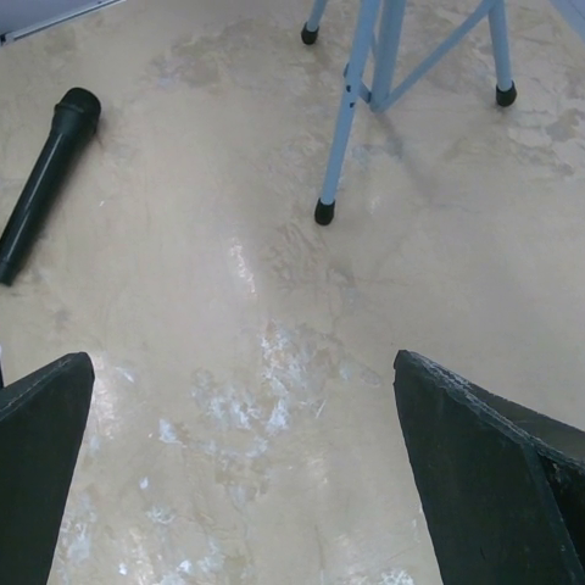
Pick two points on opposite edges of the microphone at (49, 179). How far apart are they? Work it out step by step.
Physical size ≈ 23.0 cm
Edges: (6, 285), (87, 90)
Size in pixels = √((87 − 6)² + (285 − 90)²) = 211 px
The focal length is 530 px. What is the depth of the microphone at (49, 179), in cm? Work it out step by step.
Depth = focal length × physical size / size in pixels = 530 × 23.0 / 211 = 57.8 cm
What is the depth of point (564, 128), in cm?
54.2
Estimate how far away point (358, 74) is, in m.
0.415
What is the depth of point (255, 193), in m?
0.557
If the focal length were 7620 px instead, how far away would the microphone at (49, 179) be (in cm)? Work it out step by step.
Depth = focal length × physical size / size in pixels = 7620 × 23.0 / 211 = 830.6 cm
